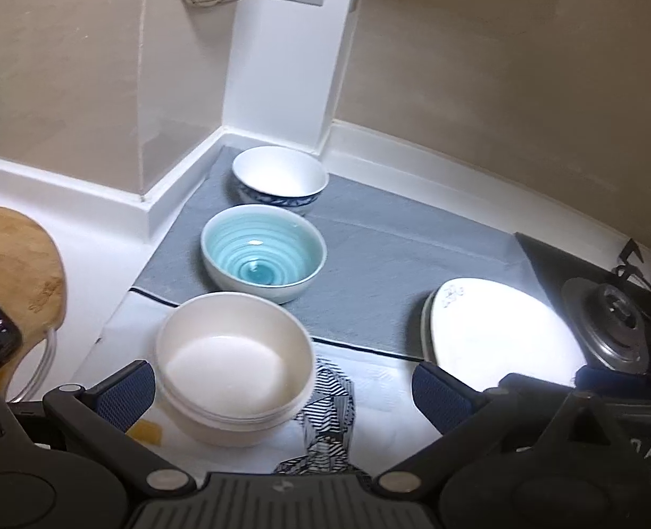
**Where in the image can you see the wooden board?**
(3,260)

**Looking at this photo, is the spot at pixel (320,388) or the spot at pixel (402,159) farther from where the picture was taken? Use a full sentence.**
Measured from the camera, the farther of the spot at pixel (320,388) and the spot at pixel (402,159) is the spot at pixel (402,159).

